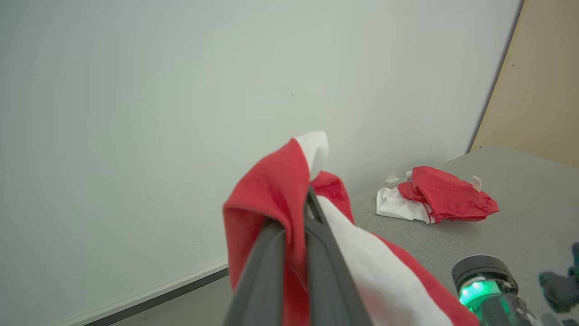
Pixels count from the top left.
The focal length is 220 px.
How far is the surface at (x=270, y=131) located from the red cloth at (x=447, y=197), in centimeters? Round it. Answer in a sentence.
The red cloth at (x=447, y=197) lies at a distance from the surface at (x=270, y=131) of about 49 centimetres.

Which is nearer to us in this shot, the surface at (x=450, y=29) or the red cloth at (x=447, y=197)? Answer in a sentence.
Between the surface at (x=450, y=29) and the red cloth at (x=447, y=197), the one closer to the camera is the red cloth at (x=447, y=197).

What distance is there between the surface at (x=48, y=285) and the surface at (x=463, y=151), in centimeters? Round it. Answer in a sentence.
The distance separating the surface at (x=48, y=285) and the surface at (x=463, y=151) is roughly 214 centimetres.

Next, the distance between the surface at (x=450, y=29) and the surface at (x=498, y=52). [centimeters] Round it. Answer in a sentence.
Taking depth into account, the surface at (x=450, y=29) and the surface at (x=498, y=52) are 64 centimetres apart.

